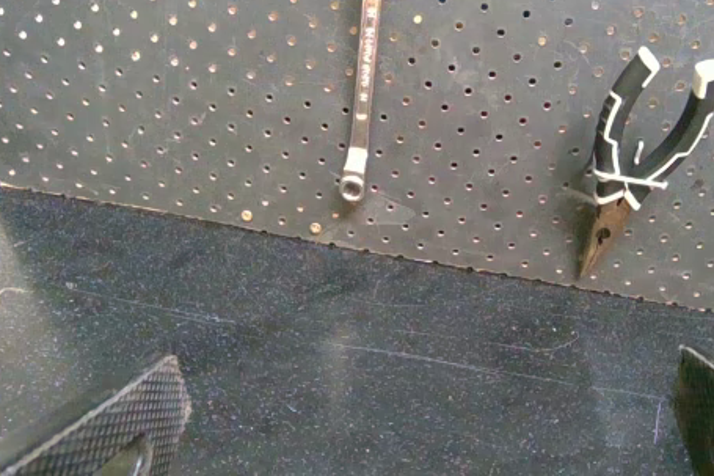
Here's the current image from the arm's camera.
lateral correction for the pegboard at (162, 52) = left
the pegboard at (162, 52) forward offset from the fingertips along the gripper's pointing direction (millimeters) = 257
